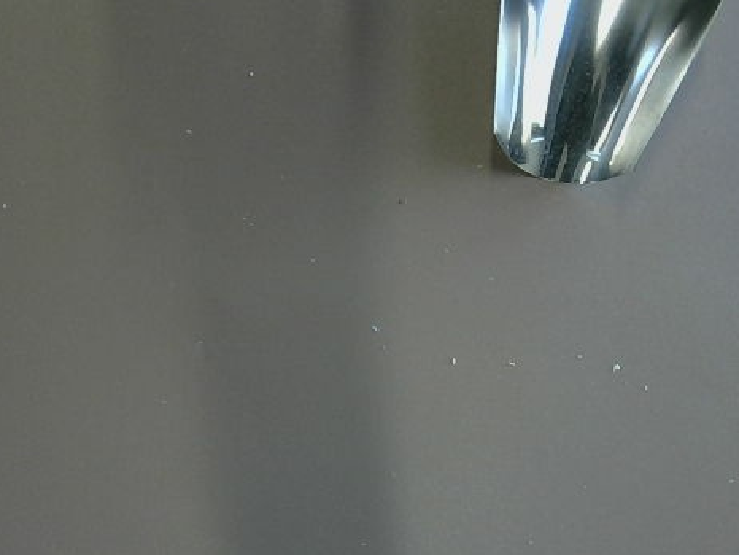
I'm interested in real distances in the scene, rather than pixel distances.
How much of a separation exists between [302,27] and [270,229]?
0.332 ft

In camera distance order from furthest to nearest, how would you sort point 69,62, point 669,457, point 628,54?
point 69,62
point 669,457
point 628,54

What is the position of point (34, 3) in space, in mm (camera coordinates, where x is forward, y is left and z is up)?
(379, 168, 138)

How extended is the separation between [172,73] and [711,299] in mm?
289

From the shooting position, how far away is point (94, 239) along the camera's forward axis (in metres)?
0.384

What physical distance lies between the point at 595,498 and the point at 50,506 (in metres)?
0.280

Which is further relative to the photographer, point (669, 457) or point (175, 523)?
point (175, 523)

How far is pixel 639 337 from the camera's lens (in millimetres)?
355

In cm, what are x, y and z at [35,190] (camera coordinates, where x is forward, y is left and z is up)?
(38.6, 16.9, 4.5)

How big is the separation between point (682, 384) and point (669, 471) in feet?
0.145

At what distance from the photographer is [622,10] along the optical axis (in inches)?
12.79

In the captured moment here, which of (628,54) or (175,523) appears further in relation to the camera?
(175,523)

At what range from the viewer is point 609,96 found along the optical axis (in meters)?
0.331

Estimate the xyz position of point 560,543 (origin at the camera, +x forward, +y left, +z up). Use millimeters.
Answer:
(366, -96, -134)

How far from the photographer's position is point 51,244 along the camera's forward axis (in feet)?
1.268

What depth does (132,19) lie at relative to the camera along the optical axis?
37.4 cm

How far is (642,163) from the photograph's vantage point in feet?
1.145

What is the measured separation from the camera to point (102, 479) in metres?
0.391

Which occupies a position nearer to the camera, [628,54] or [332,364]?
[628,54]

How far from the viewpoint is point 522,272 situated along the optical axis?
0.360 meters

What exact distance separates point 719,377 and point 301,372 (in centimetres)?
20.8

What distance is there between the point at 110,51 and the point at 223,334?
0.501 ft

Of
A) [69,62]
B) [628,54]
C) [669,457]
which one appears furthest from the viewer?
[69,62]
